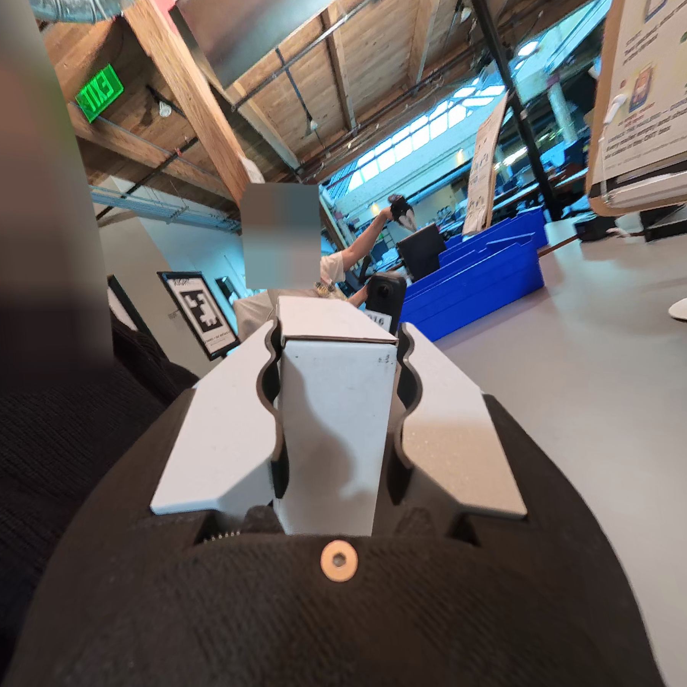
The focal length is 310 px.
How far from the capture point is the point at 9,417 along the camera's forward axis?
0.826 feet

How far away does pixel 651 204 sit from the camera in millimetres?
272

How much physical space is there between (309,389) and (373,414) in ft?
0.109

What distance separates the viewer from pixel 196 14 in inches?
76.90

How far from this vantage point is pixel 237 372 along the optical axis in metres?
0.098

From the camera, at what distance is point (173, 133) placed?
381.5 centimetres

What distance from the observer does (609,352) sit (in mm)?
320

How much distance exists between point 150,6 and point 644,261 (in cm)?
269.4

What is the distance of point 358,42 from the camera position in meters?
4.041

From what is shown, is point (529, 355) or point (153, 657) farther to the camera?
point (529, 355)

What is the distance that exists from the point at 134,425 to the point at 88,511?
1.088 feet

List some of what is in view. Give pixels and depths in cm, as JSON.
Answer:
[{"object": "clipboard stand", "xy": [656, 103], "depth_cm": 25.9}, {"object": "white mailer box", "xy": [332, 399], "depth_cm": 13.7}]

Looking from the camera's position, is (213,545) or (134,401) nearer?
(213,545)

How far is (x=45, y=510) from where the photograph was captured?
0.756 ft

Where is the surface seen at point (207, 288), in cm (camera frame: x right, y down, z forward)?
(-50.8, -19.8, 115.0)

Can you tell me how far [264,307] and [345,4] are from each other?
3.905 m

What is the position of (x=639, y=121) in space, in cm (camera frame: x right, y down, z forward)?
(25.9, -19.3, 27.6)

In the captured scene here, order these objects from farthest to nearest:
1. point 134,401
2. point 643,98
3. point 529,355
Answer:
point 529,355
point 134,401
point 643,98
